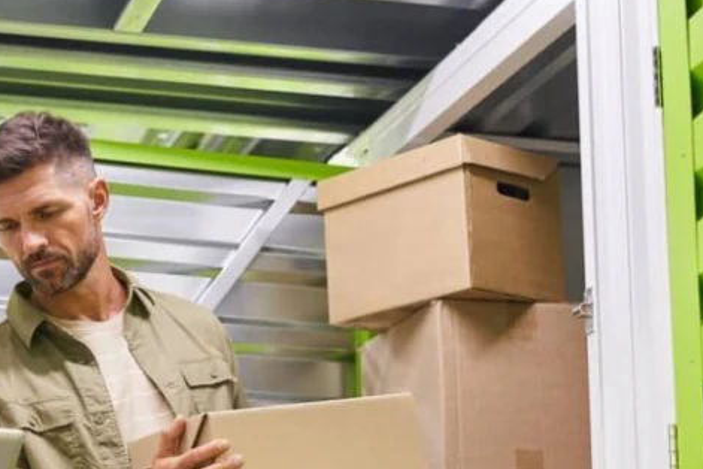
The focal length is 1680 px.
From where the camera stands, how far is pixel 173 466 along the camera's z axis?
8.93 feet

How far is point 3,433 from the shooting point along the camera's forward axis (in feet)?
8.17

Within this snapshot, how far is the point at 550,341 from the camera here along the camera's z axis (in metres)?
3.57

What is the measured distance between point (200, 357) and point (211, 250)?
3.29 feet

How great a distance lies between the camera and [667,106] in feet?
9.00

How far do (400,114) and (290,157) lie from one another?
97 cm

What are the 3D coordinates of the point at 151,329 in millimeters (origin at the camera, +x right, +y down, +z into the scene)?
(-382, 181, 3187)

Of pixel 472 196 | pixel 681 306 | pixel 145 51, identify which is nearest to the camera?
pixel 681 306

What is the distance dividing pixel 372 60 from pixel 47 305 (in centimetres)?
117

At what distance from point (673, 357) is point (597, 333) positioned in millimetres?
257

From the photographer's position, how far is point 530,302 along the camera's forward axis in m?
3.57

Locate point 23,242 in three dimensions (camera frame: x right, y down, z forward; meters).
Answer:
(-0.60, 0.01, 3.06)

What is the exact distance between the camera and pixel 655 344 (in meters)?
2.74

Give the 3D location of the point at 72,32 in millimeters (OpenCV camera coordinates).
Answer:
(-635, -460, 3804)

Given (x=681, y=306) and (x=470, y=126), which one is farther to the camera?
(x=470, y=126)

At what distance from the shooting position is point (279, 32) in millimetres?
3919

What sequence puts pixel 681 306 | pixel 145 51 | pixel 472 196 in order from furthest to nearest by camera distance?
pixel 145 51 → pixel 472 196 → pixel 681 306

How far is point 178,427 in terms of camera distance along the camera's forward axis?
2.77 meters

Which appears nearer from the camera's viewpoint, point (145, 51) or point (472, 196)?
point (472, 196)

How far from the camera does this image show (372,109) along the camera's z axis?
4.45 metres

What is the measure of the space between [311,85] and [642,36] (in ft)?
4.59

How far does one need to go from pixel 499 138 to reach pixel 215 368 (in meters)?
1.33

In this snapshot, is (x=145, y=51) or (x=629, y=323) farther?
(x=145, y=51)
